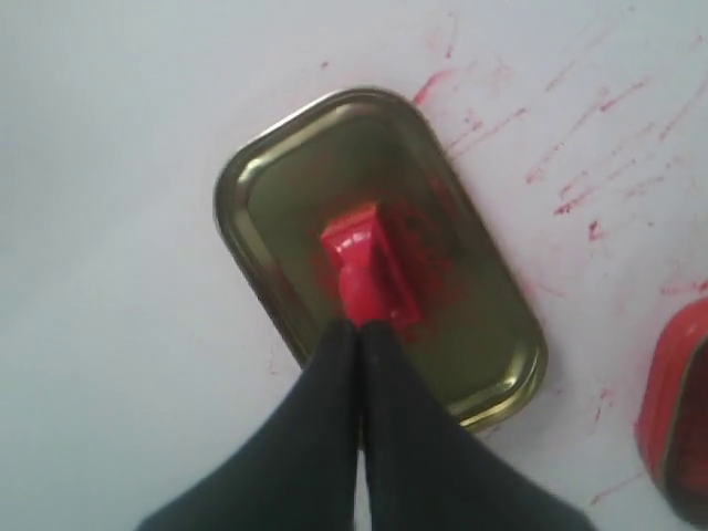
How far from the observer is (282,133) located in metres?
0.198

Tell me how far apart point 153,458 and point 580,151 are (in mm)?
205

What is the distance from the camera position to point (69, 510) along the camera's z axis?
233mm

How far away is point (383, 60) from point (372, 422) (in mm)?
141

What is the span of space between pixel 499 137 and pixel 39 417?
0.701 ft

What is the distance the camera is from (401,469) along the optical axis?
0.069 metres

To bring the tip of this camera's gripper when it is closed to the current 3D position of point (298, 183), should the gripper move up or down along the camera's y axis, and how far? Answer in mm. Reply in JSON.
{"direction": "up", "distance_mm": 56}

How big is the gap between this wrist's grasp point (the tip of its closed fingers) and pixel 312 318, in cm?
9.2

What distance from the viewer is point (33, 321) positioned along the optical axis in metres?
0.219

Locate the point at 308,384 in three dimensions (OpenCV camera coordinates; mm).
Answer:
(-8, 24, 92)

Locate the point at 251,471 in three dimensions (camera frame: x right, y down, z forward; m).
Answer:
(-0.013, 0.028, 0.068)

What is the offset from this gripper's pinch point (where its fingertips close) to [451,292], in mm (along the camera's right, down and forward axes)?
(36, -15, 85)

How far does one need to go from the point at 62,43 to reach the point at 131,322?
0.347 feet

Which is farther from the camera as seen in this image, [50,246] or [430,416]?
[50,246]

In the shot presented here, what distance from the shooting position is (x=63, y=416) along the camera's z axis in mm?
226

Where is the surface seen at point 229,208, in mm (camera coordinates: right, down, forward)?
(-46, -13, 203)

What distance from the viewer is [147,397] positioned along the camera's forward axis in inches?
8.72

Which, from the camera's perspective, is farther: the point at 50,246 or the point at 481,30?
the point at 50,246

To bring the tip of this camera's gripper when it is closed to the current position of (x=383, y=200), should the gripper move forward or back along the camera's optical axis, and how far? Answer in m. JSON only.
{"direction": "forward", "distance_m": 0.081}

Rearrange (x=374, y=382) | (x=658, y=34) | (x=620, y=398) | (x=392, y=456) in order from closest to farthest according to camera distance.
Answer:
(x=392, y=456), (x=374, y=382), (x=658, y=34), (x=620, y=398)

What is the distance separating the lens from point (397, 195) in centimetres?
20.0

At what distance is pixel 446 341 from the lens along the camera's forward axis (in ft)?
0.683

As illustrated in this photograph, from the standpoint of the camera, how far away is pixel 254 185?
0.664 feet

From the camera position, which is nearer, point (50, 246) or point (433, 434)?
point (433, 434)

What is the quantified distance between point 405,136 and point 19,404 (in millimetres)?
190

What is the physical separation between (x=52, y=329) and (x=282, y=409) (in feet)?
0.565

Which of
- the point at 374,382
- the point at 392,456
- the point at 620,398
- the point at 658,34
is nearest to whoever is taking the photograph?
the point at 392,456
